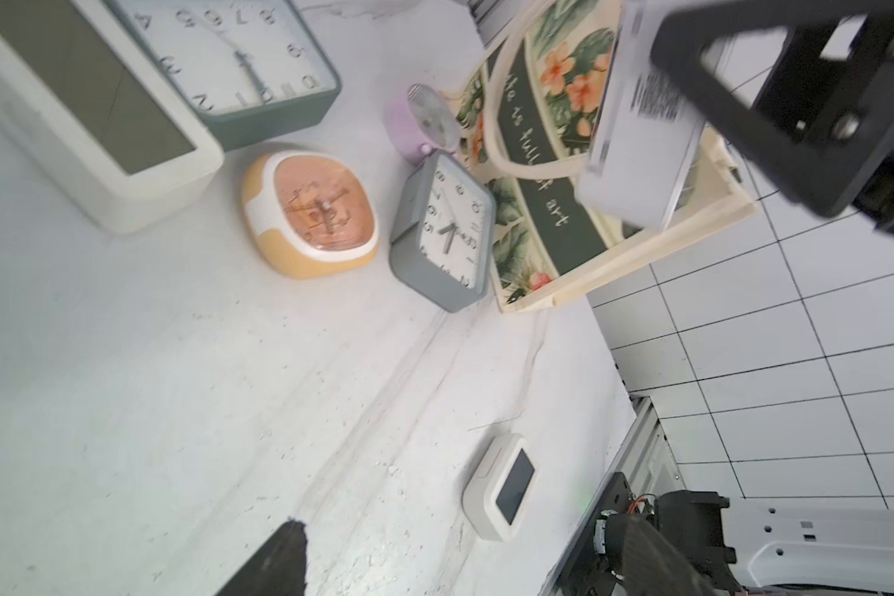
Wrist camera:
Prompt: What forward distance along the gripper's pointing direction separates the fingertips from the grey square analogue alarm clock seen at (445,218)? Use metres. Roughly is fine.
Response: 0.35 metres along the approach axis.

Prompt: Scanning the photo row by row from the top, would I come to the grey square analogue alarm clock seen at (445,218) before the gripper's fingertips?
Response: Yes.

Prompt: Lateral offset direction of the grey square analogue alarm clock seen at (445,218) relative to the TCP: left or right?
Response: Looks like left.

